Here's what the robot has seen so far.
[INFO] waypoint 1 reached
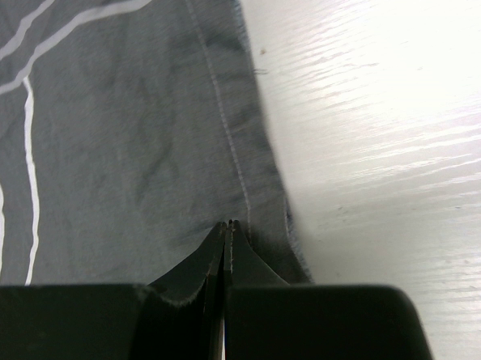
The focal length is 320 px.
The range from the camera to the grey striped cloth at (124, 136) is 6.9 in.
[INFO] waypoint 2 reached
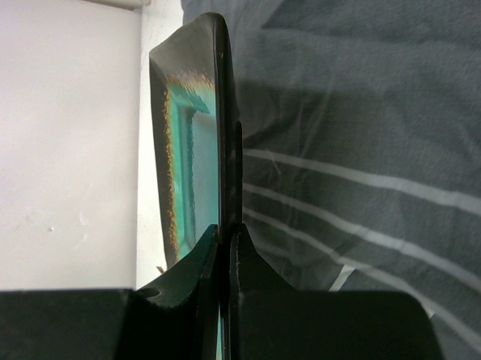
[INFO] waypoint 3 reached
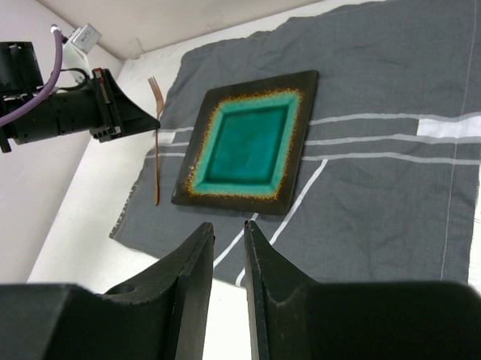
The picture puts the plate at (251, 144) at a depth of 18.3 in.
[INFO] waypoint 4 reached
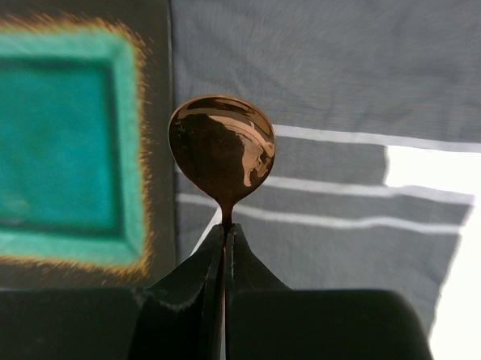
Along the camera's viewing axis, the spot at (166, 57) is 7.1 in out.
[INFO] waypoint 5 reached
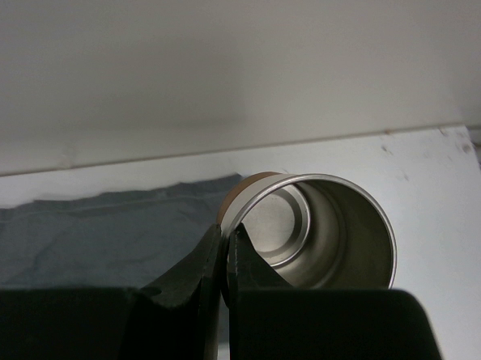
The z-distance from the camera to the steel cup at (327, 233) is 7.0 in.
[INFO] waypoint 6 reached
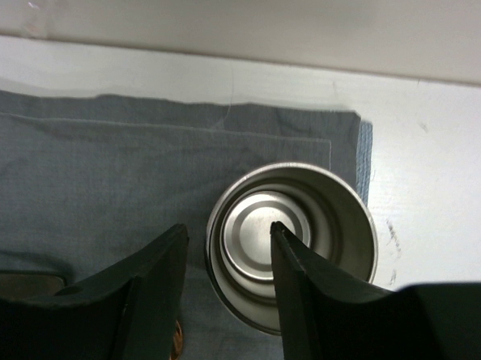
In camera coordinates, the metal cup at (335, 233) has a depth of 6.6 in.
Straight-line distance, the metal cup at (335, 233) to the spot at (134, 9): 7.0 in.
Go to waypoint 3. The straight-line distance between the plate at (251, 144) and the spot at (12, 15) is 25.1 in.
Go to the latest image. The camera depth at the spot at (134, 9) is 7.7 in.
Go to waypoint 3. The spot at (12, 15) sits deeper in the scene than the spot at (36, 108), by 11.7 in.
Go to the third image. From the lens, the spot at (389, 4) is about 16.1 in away.
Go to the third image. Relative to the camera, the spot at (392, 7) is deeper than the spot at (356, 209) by 2.7 in.
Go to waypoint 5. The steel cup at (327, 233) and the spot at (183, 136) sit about 9.4 in from each other.
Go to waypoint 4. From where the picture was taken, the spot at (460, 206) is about 7.4 in away.
